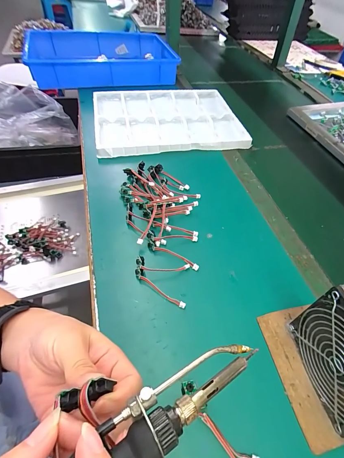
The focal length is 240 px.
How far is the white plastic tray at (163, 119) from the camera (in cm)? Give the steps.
Endpoints: (94, 143), (248, 132)
Actual span ≈ 40.6 cm
Span in pixels = √((248 − 94)² + (143 − 132)²) = 154 px
Depth = focal length × actual span ÷ span in pixels = 240 × 40.6 ÷ 154 = 63.3 cm
